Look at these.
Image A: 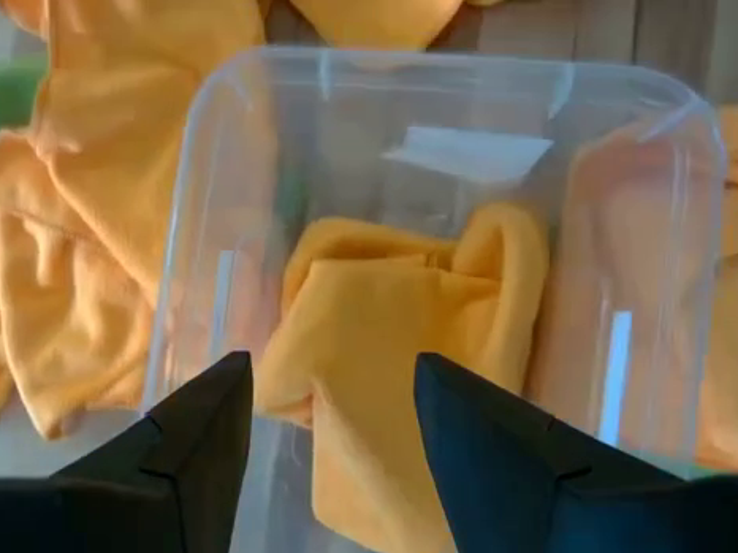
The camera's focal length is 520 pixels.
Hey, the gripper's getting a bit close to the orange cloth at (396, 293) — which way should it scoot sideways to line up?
right
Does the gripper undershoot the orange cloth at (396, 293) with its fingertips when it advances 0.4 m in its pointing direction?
no
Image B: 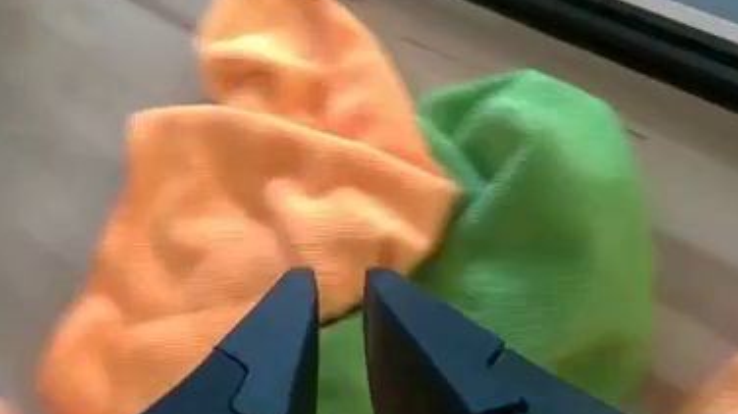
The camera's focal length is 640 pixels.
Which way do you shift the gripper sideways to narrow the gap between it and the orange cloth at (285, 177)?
left
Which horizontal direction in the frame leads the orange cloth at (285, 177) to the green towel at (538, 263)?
right
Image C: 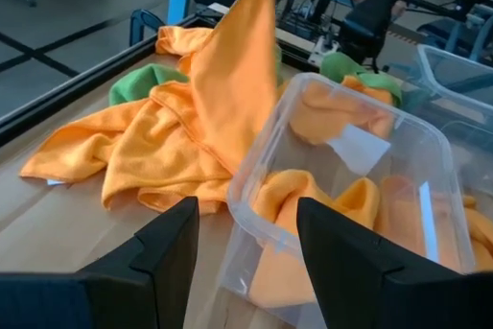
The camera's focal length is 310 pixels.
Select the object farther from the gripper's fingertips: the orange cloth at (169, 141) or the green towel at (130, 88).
the green towel
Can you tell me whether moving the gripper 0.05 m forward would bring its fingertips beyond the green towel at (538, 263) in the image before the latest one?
no
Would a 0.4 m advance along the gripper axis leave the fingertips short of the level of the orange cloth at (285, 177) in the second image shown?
no
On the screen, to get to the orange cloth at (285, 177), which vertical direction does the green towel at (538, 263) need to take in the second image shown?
up
